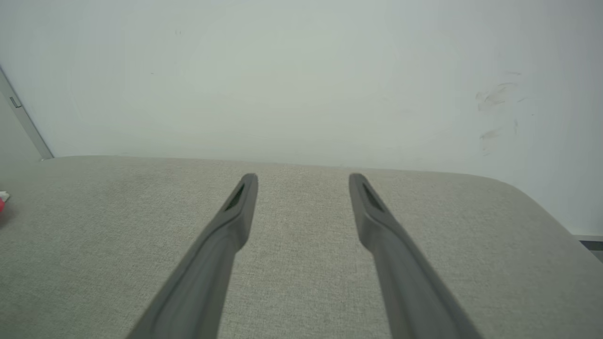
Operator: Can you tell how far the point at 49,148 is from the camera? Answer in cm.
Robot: 78.7 centimeters
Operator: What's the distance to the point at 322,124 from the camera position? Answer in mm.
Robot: 595 millimeters
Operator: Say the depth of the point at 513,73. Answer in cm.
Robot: 48.1 centimeters
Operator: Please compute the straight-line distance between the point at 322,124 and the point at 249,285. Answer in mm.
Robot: 441 millimeters
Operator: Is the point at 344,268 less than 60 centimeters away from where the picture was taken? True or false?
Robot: true
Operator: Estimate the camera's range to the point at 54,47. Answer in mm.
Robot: 598 millimeters
